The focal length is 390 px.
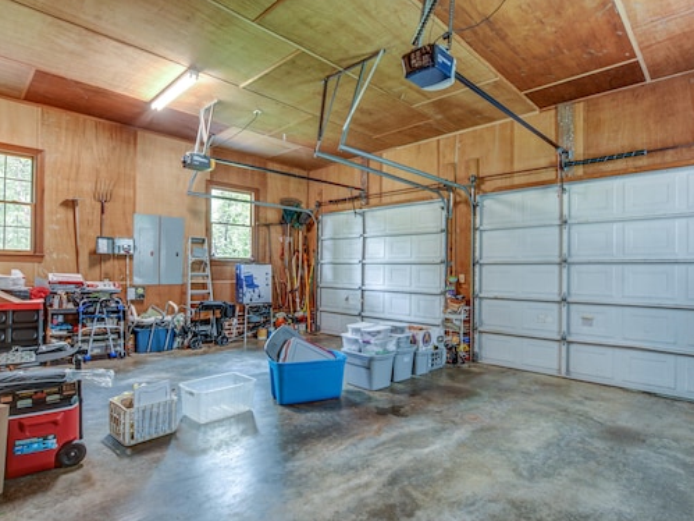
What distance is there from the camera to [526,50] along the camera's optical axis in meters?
4.34

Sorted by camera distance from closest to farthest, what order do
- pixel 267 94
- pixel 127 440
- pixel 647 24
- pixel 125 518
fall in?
pixel 125 518
pixel 127 440
pixel 647 24
pixel 267 94

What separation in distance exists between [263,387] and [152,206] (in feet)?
14.4

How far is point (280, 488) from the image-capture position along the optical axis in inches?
99.1

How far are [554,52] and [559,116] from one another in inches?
59.2

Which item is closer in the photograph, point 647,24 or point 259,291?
point 647,24

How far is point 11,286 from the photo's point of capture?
5194mm

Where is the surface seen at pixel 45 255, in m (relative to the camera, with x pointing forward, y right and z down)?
(6.12, -4.68, -0.06)

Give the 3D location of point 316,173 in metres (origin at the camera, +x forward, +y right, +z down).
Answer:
(9.58, -0.74, -2.11)

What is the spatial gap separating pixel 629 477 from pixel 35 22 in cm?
664

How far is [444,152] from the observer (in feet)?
22.8

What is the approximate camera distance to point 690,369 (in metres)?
4.44

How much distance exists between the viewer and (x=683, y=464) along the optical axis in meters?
2.86

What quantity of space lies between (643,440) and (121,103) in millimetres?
7704

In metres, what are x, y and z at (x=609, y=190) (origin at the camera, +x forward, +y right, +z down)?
(5.14, 3.50, -0.93)

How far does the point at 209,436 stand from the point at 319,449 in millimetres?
992

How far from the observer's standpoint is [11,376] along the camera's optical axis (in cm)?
261

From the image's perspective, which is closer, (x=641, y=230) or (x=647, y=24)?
(x=647, y=24)

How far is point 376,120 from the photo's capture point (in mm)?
6425

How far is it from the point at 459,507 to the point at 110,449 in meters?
2.68

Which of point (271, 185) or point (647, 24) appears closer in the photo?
point (647, 24)

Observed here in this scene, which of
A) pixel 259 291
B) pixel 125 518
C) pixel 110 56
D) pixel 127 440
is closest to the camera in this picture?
pixel 125 518

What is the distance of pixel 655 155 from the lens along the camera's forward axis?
4.81 m
